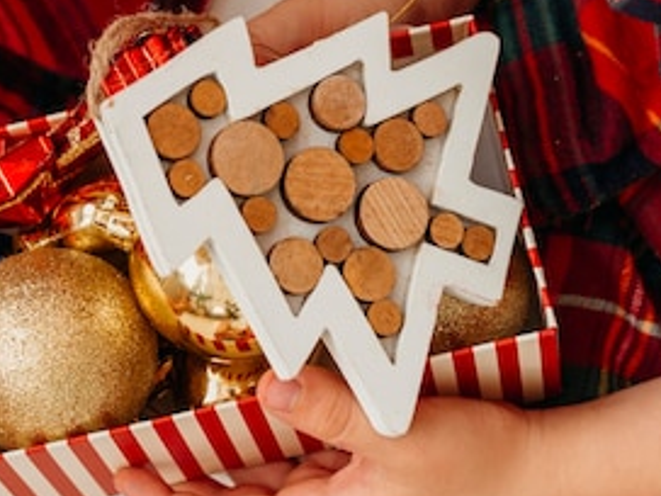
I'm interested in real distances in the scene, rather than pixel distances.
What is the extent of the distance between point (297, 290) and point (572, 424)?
19 centimetres

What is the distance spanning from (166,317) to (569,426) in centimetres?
20

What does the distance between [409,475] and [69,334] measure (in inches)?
6.4

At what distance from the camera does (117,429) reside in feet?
2.04

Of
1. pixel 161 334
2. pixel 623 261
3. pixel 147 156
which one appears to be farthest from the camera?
pixel 623 261

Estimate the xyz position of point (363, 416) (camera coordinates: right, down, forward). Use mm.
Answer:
(13, 70, 621)

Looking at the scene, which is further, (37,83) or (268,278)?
(37,83)

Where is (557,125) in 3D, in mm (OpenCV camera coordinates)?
(112, -61, 746)

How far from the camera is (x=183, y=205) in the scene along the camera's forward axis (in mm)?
546

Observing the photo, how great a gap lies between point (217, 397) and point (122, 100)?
157mm

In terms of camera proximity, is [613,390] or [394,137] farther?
[613,390]

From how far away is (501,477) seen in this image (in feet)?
2.21

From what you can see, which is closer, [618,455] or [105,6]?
[618,455]

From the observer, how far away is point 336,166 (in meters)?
0.57

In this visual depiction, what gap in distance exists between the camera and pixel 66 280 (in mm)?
613

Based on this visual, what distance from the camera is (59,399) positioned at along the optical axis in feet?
1.99

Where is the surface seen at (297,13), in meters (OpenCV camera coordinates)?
(-0.02, -0.11, 0.70)

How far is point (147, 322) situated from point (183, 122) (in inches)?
4.4

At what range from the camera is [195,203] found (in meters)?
0.55

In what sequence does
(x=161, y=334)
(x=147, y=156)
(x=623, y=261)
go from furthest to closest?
(x=623, y=261) → (x=161, y=334) → (x=147, y=156)

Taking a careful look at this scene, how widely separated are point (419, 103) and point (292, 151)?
59mm

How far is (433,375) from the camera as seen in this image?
0.65m

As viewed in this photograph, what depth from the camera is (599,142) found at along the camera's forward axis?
2.42 feet
